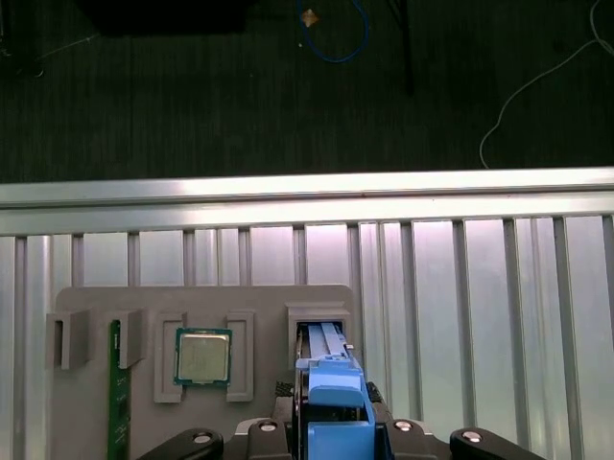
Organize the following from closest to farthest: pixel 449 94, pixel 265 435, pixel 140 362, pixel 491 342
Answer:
pixel 265 435 < pixel 140 362 < pixel 491 342 < pixel 449 94

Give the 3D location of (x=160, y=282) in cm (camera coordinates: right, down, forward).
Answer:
(-10.4, 3.4, 26.9)

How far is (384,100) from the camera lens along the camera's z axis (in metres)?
1.128

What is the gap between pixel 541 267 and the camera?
0.286m

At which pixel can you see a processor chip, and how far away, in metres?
(202, 357), 0.248 metres

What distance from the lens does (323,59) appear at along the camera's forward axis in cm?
112.5

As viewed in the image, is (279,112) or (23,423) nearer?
(23,423)

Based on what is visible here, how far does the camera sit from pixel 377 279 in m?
0.279

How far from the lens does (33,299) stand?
26.4 centimetres

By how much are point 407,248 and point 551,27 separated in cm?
132.7

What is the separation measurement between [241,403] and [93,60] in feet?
3.875

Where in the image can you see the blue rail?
(336, 387)

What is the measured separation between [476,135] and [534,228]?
964 mm

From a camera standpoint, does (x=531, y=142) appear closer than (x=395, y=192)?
No

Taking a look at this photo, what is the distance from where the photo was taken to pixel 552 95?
3.843 ft

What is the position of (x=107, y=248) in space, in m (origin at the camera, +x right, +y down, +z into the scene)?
(-0.142, 0.010, 0.269)

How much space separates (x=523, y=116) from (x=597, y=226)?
3.408 ft

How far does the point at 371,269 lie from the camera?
27.9cm

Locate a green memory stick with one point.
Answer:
(118, 403)

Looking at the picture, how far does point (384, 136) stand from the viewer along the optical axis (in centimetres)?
111.9
